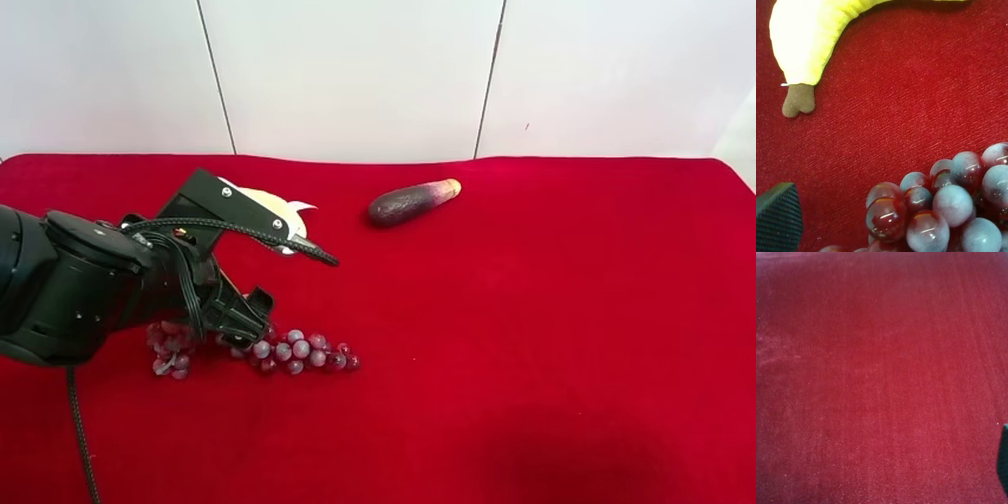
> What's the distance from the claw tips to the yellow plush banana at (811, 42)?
It measures 16.6 cm.
